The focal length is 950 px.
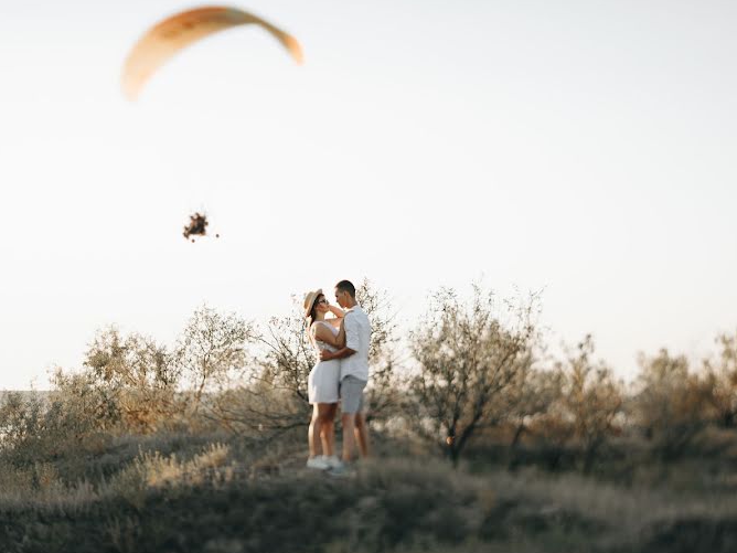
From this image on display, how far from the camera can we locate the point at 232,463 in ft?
58.8

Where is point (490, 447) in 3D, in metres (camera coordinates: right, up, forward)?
(2.18, -3.06, 17.18)

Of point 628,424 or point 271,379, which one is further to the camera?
point 271,379

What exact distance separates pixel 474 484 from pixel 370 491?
162cm

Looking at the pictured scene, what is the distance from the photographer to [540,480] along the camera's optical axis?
1488 cm

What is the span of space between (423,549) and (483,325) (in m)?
6.93

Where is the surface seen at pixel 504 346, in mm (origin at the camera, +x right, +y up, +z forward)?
(2571, -1315, 18155)

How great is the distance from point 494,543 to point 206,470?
663cm

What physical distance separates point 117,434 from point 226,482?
11050mm

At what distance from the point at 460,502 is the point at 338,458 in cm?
263

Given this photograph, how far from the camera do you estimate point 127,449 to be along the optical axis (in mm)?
23097

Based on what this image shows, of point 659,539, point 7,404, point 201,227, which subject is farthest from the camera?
point 7,404

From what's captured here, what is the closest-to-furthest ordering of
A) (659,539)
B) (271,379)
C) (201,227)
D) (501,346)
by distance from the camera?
(659,539) → (201,227) → (501,346) → (271,379)

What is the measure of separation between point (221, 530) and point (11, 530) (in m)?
4.60

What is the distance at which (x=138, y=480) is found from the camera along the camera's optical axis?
17.2 meters

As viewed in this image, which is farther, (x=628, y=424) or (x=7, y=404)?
(x=7, y=404)

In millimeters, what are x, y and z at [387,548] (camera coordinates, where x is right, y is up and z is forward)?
(260, -3695, 13020)

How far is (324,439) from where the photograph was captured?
617 inches

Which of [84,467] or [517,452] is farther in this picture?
[84,467]

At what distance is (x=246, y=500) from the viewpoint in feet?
51.2

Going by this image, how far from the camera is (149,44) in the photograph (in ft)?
42.8

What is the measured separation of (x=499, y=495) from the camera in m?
14.1

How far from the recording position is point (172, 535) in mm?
15089
